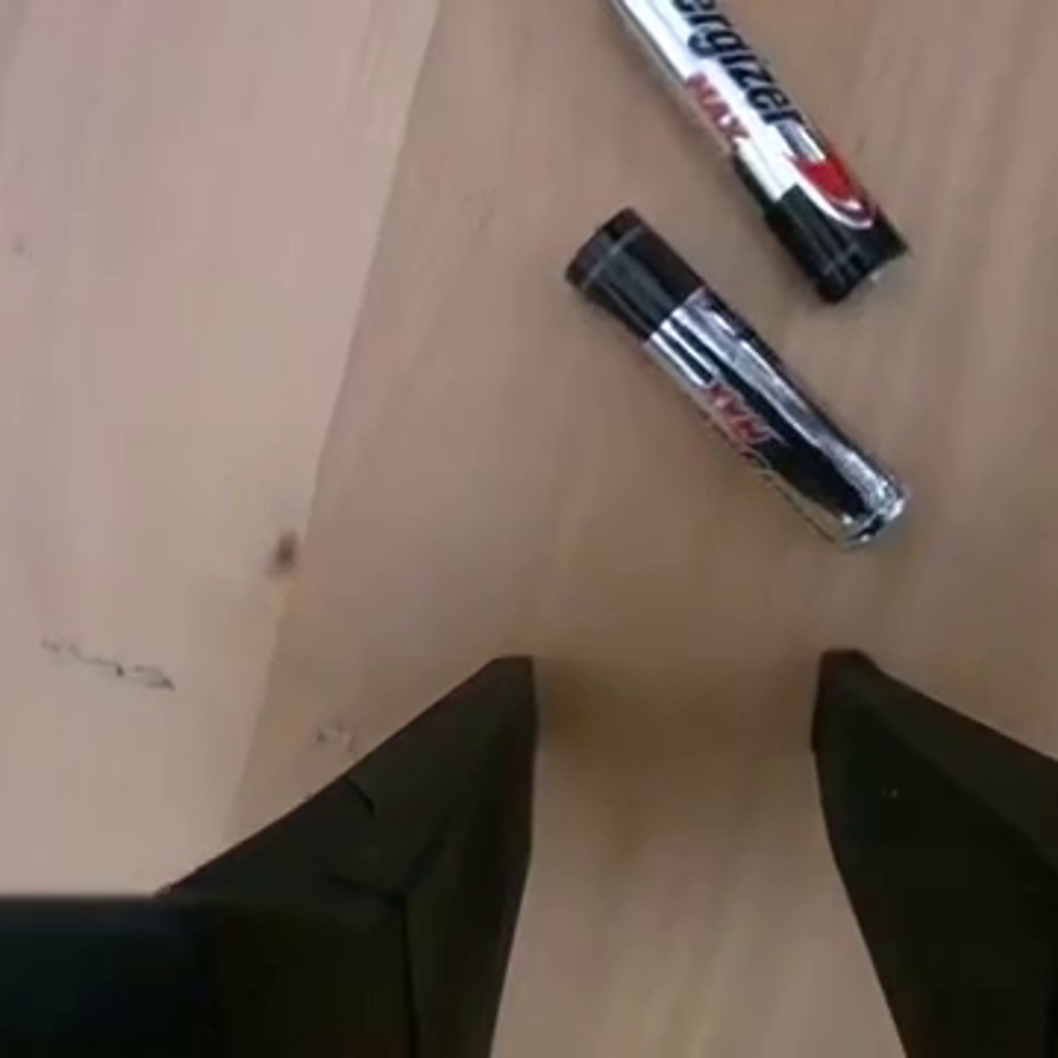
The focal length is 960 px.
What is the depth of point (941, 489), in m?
0.100
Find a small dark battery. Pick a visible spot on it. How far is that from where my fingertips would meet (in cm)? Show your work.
Where the fingertips would meet: pixel (689, 705), depth ≈ 11.0 cm
Small dark battery: pixel (630, 268), depth ≈ 9.4 cm
Forward = object depth − fingertip depth = 9.4 − 11.0 = -1.6 cm
Right of the fingertips ≈ -0.7 cm
Down from the fingertips ≈ -4.6 cm
Distance = √(forward² + right² + down²) = √((-1.6)² + (-0.7)² + (-4.6)²) = 4.9 cm
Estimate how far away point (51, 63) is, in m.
0.102
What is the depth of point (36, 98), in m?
0.102
